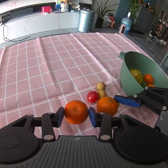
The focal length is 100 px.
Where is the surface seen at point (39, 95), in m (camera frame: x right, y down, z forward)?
(-0.107, 0.027, 0.215)

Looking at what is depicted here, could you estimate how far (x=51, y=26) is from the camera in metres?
1.321

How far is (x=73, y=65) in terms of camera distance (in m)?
0.305

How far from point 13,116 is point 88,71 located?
0.245m

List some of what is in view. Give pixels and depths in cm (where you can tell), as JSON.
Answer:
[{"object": "red tomato", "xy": [92, 96], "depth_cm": 22.0}, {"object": "cloth", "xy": [50, 72], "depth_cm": 26.6}, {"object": "tilted green bowl", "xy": [126, 79], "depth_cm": 22.9}, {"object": "yellow-green fruit", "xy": [135, 76]}]

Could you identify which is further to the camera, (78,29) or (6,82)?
(78,29)

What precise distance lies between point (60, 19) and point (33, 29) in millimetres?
466

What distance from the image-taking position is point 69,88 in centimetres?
24.7

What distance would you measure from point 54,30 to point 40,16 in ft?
1.213

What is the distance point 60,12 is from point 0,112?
165.1 cm

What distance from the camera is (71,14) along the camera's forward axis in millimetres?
1302

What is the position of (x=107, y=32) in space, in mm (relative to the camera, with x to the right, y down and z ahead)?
(505, -1065, 1740)

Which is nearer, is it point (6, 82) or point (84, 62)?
point (6, 82)

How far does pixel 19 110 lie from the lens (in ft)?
0.594

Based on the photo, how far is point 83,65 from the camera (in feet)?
1.023

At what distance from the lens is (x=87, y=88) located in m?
0.256

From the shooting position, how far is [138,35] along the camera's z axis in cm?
231.4

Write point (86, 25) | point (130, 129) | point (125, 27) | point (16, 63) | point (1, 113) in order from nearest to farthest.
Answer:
1. point (130, 129)
2. point (1, 113)
3. point (16, 63)
4. point (86, 25)
5. point (125, 27)
